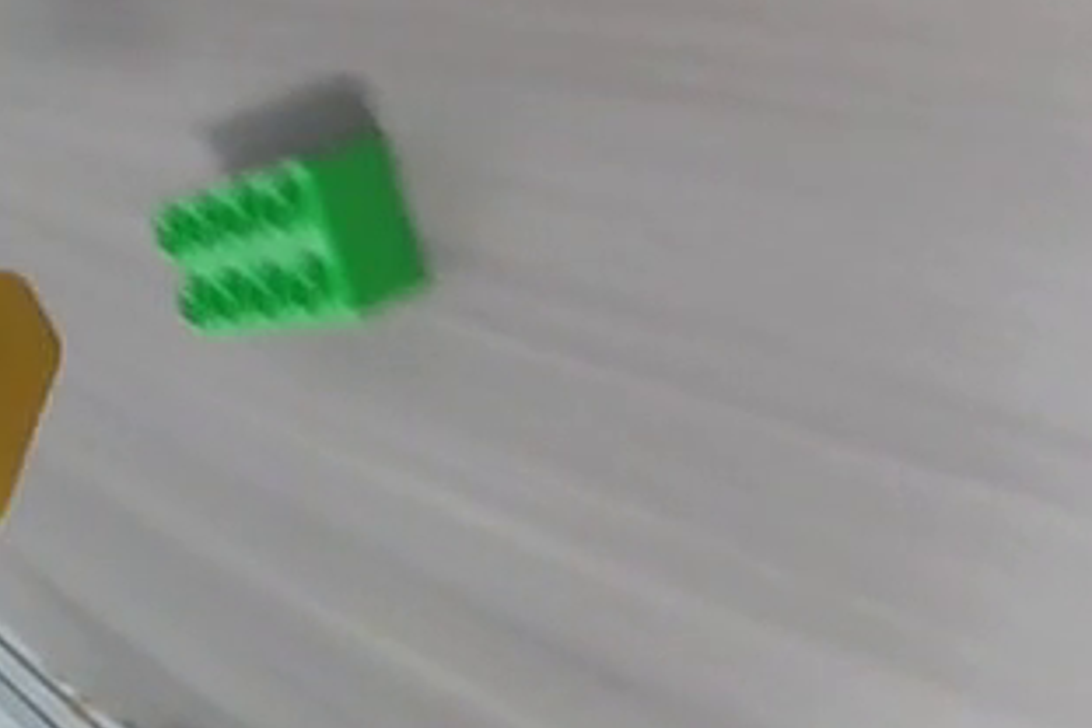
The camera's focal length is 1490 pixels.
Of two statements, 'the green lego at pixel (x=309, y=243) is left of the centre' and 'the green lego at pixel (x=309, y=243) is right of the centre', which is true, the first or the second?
The first

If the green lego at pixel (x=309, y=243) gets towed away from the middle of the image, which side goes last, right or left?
Right

